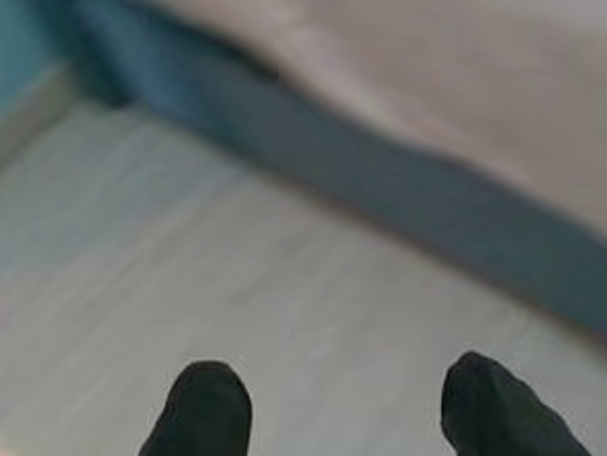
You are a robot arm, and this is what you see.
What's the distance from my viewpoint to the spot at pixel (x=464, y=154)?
69.5 centimetres

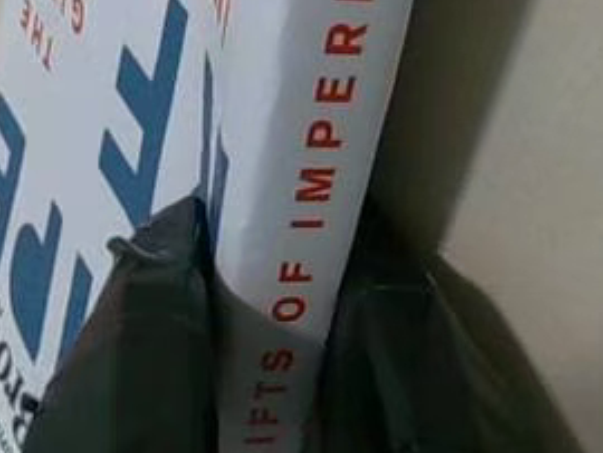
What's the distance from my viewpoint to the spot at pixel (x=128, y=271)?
7.9 centimetres

